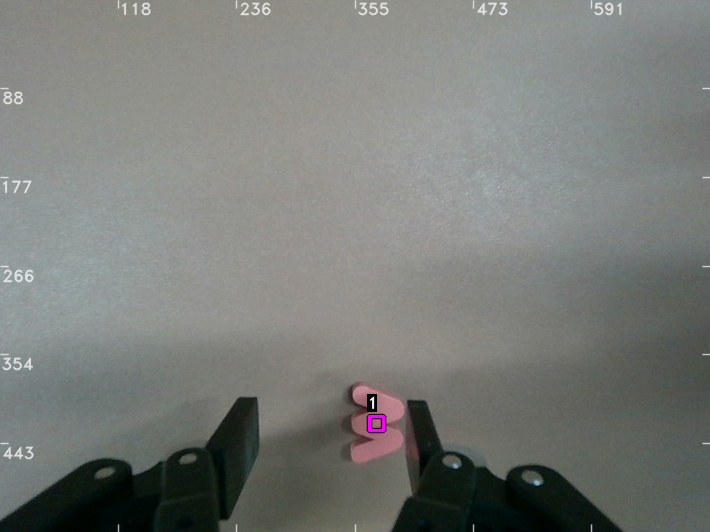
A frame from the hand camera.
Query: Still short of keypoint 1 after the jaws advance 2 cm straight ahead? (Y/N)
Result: Y
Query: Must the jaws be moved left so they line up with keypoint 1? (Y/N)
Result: N
